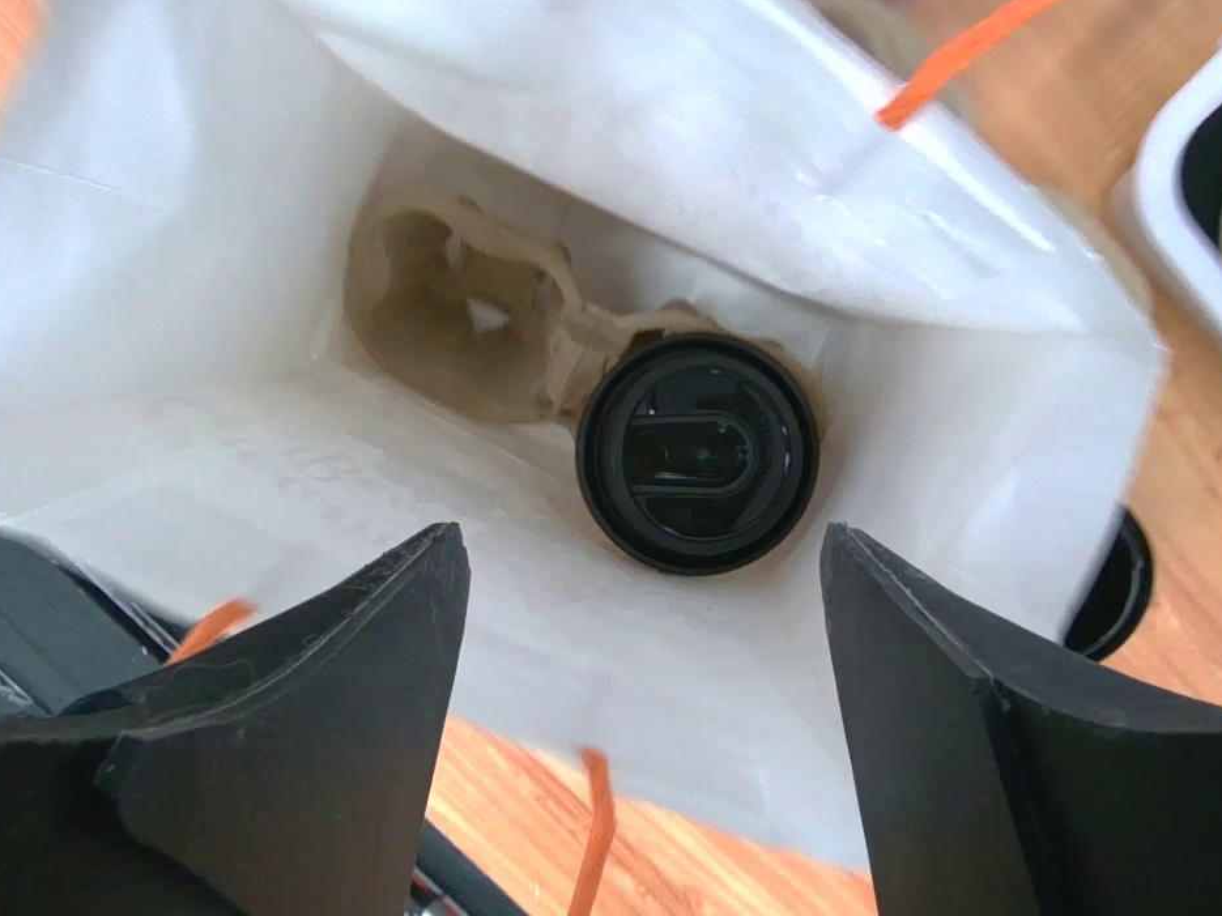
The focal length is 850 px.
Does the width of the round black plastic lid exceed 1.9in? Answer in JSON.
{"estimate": true}
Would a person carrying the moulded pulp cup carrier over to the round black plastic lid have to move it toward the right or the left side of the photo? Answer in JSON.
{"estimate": "right"}
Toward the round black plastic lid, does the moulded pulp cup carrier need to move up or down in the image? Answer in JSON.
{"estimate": "down"}
